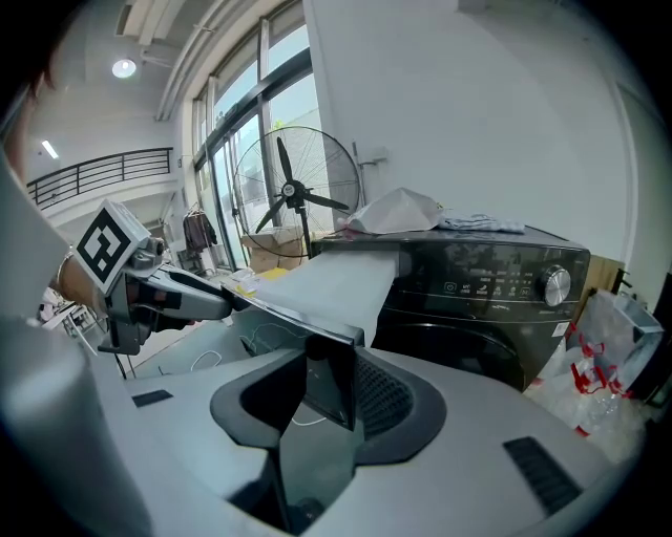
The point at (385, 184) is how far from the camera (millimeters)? 841 mm.
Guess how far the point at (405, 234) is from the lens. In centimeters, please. 27.8 cm.
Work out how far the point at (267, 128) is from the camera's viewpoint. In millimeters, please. 1336 mm.
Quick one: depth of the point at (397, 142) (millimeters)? 713 mm.
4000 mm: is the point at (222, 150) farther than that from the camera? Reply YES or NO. NO.
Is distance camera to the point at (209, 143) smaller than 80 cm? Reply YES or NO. NO.
